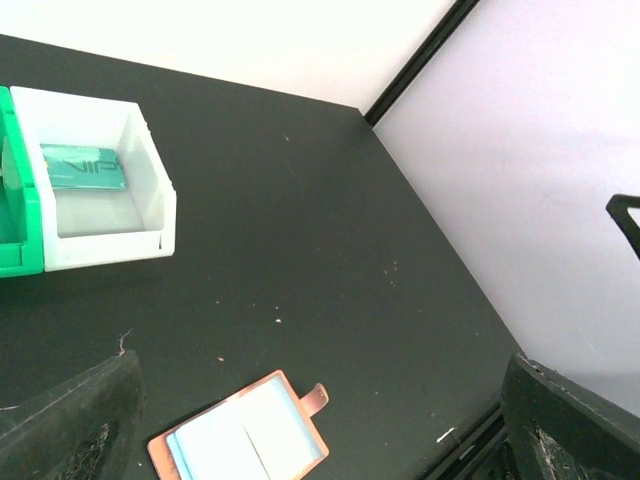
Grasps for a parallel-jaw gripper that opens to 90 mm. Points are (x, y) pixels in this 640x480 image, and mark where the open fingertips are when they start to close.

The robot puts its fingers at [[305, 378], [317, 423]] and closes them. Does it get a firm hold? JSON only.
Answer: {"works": true}

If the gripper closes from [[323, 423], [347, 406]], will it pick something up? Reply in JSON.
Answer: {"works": false, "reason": "misses"}

